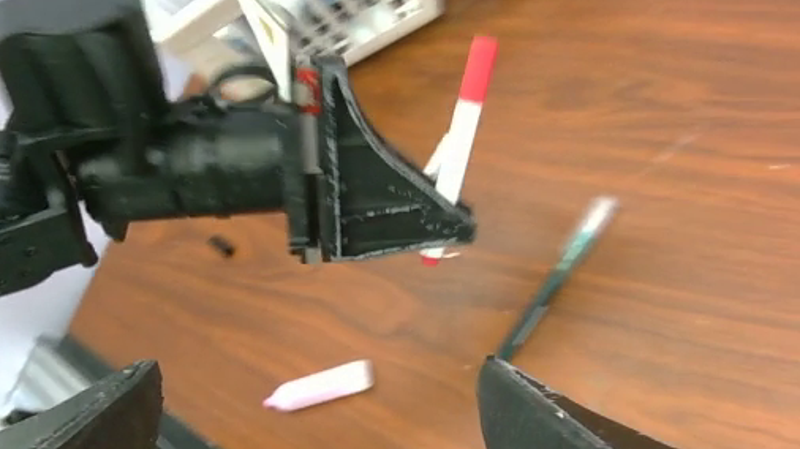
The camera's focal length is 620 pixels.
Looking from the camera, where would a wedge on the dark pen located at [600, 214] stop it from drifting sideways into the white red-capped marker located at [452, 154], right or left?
Left.
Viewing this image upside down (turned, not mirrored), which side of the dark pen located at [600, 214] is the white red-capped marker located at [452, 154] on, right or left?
Right.
